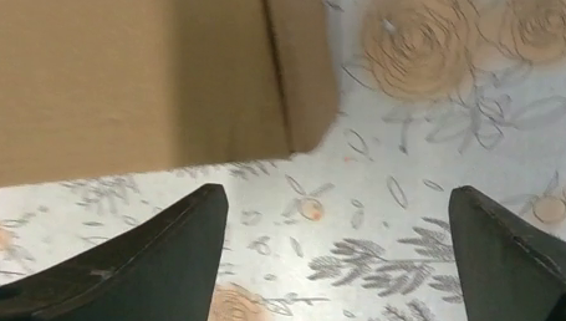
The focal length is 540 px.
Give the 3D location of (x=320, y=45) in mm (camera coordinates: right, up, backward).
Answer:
(13, 38, -175)

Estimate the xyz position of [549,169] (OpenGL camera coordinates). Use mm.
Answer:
(95, -3, -182)

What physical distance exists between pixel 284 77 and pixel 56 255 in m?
0.162

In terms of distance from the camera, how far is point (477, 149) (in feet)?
0.614

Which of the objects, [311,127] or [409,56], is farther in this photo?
[409,56]

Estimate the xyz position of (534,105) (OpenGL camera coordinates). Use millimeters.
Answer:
(87, 19, -177)

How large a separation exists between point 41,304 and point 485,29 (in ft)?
0.504

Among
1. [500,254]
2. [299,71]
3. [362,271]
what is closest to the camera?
[500,254]

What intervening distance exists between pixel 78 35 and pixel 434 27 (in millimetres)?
112

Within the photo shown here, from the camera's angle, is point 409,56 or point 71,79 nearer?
point 71,79

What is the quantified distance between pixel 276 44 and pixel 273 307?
0.128 metres

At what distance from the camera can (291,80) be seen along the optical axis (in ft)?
0.489

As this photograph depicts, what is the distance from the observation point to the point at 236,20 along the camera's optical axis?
0.146 metres

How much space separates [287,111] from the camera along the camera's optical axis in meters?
0.151

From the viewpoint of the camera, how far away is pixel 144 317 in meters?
0.096

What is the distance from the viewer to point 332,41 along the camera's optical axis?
18.9cm

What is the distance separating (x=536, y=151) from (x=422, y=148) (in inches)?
1.58

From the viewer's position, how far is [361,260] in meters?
0.215

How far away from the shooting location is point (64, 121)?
167 mm

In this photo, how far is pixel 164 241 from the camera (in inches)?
4.15

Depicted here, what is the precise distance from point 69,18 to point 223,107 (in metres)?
0.050

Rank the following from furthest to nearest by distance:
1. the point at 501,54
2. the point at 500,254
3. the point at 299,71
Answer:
the point at 501,54
the point at 299,71
the point at 500,254

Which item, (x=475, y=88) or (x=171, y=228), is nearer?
(x=171, y=228)
